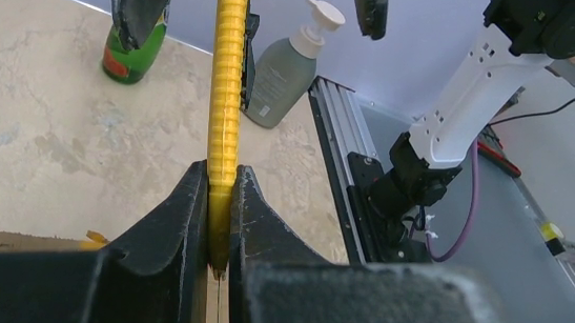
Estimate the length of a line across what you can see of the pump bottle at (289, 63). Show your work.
Actual size ~ 21.1 cm
Endpoints: (249, 118), (333, 6)
Apparent size = sqrt((333 - 249)**2 + (118 - 6)**2) = 140 px
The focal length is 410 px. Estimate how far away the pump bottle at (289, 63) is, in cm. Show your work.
Depth = focal length * actual size / apparent size = 410 * 21.1 / 140 = 61.8 cm
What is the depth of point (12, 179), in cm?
40.1
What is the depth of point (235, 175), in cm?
12.5
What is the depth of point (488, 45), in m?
0.443
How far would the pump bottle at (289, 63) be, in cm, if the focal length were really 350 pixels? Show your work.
Depth = focal length * actual size / apparent size = 350 * 21.1 / 140 = 52.8 cm
